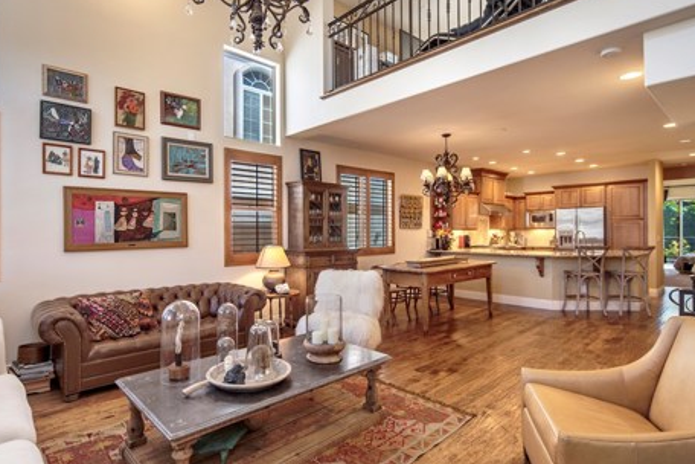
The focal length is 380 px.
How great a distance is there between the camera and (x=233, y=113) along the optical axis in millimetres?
4979

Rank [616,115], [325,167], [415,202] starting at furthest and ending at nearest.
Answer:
[415,202] > [325,167] > [616,115]

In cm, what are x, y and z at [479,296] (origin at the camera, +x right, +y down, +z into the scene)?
(250, 125, 776)

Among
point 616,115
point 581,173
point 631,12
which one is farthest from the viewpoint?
point 581,173

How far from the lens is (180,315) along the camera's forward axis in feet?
7.42

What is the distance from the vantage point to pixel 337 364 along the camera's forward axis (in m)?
2.48

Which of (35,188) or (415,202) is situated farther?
(415,202)

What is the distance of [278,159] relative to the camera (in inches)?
211

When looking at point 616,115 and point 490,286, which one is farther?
point 490,286

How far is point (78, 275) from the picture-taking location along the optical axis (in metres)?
3.56

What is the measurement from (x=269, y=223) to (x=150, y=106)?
206 centimetres

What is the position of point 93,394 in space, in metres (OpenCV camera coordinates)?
(-2.13, 1.36, 3.00)

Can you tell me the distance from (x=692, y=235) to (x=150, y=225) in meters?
14.5

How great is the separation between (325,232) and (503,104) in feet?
9.06

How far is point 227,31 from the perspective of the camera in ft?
15.6

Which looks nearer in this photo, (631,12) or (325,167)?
(631,12)

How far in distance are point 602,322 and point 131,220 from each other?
252 inches

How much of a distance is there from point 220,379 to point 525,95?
13.0 ft

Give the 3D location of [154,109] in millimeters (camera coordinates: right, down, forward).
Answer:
(-2185, -1383, 4106)

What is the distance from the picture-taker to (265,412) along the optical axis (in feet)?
8.17

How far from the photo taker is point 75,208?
3.53 meters

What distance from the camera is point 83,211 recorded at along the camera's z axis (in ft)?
11.7

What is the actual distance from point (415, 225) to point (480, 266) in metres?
1.86
